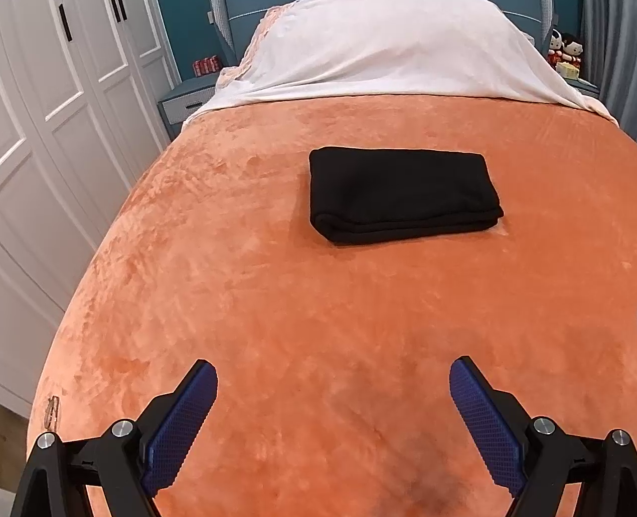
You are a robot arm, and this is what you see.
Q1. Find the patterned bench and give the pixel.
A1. No patterned bench in view

Q2. Find which of point (539, 49) and point (327, 294) lies farther from the camera.
A2. point (539, 49)

Q3. What's the depth of the orange blanket at (283, 323) in this frame? (Unit: cm) Roughly is fine. Digits only.
A3. 38

